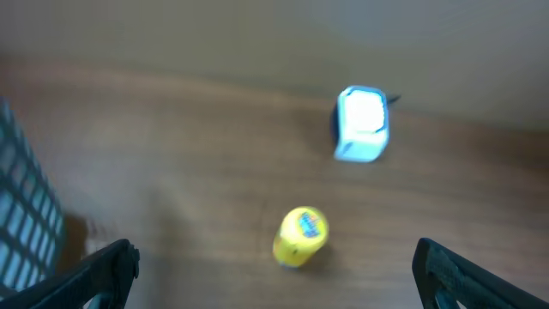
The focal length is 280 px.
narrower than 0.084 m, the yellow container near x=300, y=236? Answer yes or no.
Yes.
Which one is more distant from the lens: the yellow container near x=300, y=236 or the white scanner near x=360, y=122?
Looking at the yellow container near x=300, y=236 and the white scanner near x=360, y=122, the one further back is the white scanner.
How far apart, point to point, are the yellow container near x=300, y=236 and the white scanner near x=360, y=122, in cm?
As the crow flies, the yellow container near x=300, y=236 to the white scanner near x=360, y=122 is 27.9 cm.
